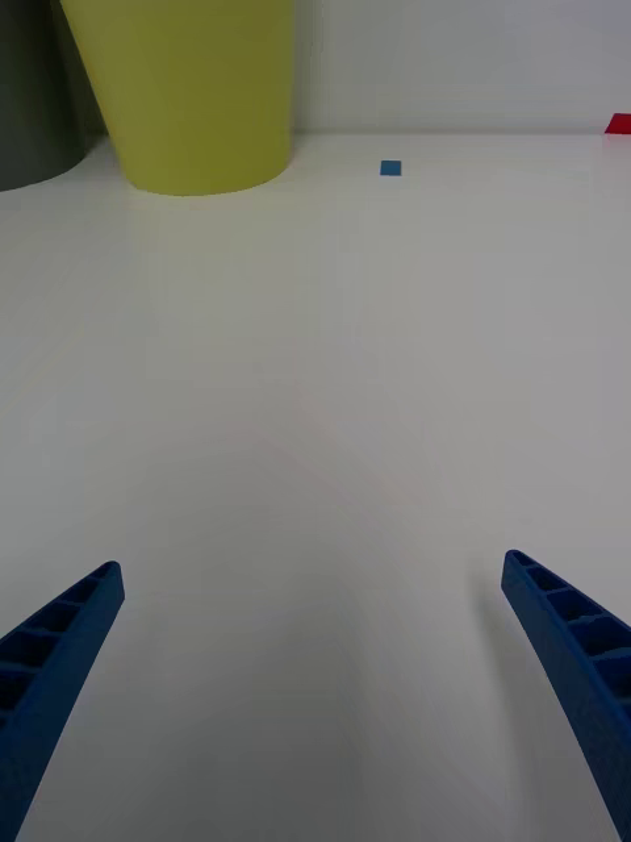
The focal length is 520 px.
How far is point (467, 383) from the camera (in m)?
0.257
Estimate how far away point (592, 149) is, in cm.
50.2
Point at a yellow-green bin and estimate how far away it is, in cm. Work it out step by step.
Pixel: (176, 98)
Endpoints: (96, 97), (291, 97)
Apparent span = 291 - 96 = 195 px
Real span: about 15.7 cm
Depth = focal length * real span / apparent span = 520 * 15.7 / 195 = 41.9 cm
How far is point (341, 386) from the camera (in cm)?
25.8
